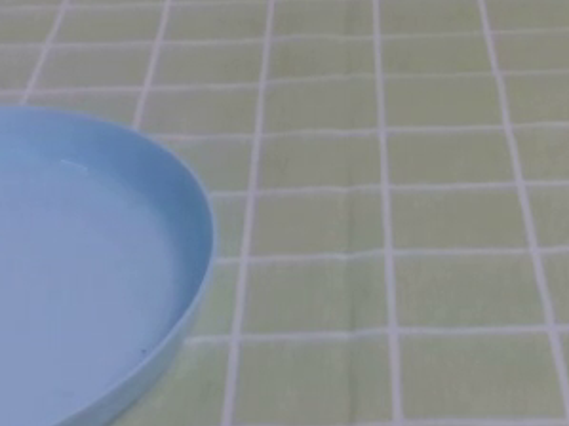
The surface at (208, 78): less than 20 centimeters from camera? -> no
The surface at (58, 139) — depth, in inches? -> around 16.5 inches
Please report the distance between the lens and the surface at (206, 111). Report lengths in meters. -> around 0.446 meters
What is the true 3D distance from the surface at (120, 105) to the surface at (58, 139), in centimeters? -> around 4.1 centimeters
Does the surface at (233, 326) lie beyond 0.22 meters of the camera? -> yes
